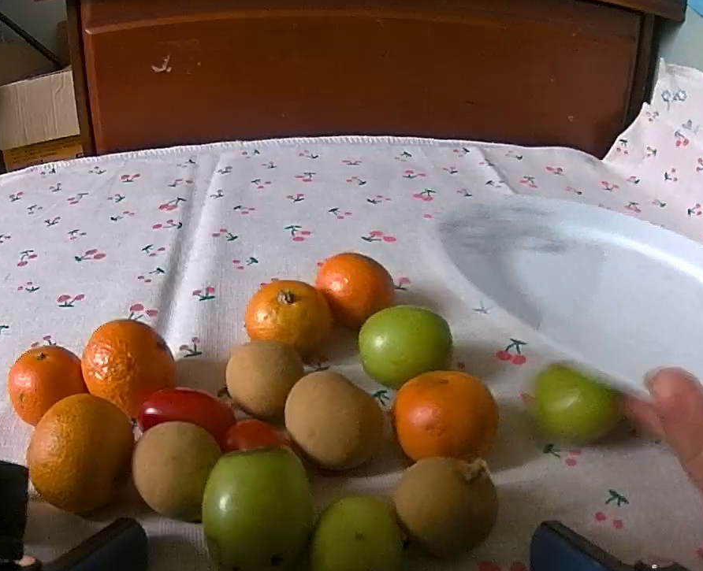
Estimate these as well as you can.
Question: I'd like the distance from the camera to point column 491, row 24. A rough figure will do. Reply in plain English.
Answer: Point column 491, row 24 sits 410 mm from the camera.

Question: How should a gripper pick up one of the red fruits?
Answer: Close on it gently from both sides, using only light force so that its skin isn't crushed.

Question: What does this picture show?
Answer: Assorted round fruits lie on a cherry-patterned cloth beside a white plate, with a wooden panel behind them and a person's fingers at the right.

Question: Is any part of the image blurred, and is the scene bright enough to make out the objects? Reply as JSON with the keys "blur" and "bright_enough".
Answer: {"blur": "some blur around the hand and the green fruit next to it", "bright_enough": true}

